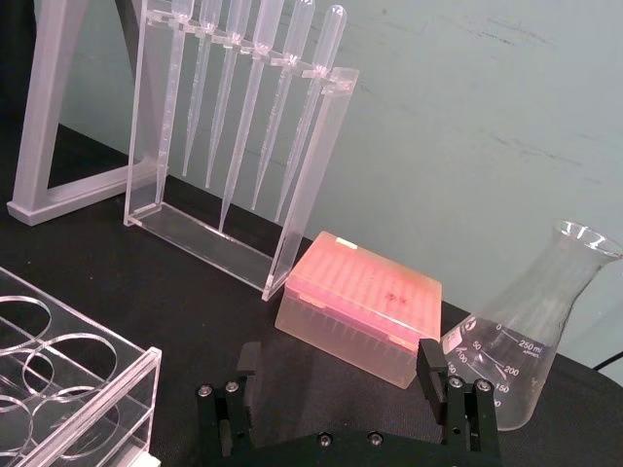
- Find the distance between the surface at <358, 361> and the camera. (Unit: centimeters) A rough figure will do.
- 29 centimeters.
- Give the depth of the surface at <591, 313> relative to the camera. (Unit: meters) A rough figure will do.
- 0.68 meters.
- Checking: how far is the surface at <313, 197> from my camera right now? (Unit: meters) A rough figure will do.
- 0.31 meters.
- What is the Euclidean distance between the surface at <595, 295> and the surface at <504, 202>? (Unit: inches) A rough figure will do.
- 9 inches.
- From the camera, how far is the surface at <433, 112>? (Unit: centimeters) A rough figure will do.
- 62 centimeters.
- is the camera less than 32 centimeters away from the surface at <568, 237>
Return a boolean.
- True
